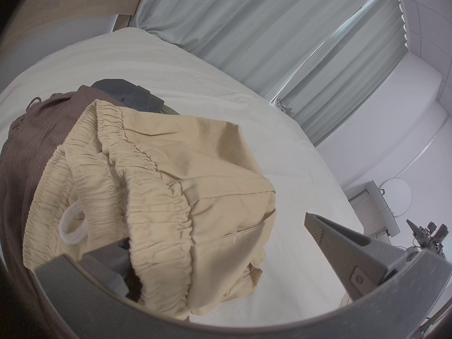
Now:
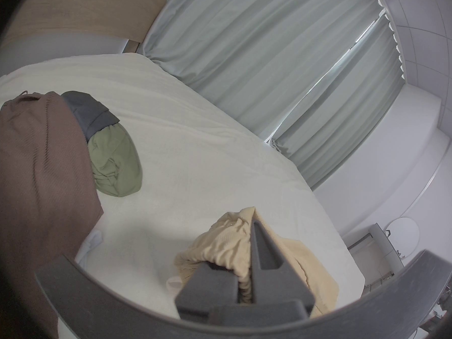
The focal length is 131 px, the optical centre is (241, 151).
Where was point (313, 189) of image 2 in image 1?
[315, 146]
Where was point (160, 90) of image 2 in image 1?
[173, 62]
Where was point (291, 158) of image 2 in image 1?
[294, 117]
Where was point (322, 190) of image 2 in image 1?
[323, 147]
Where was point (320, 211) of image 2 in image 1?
[325, 166]
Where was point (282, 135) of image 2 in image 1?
[286, 96]
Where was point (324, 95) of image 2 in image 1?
[328, 57]
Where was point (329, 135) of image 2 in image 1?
[331, 95]
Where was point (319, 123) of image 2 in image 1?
[323, 83]
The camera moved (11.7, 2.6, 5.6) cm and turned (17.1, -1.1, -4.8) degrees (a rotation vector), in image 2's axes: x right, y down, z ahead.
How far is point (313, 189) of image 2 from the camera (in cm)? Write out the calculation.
Same point in image 1: (315, 146)
Lens distortion: too large to triangulate
Depth ≈ 197.6 cm
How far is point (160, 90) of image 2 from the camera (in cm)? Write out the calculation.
Same point in image 1: (173, 62)
Lens distortion: too large to triangulate
Depth ≈ 53.0 cm
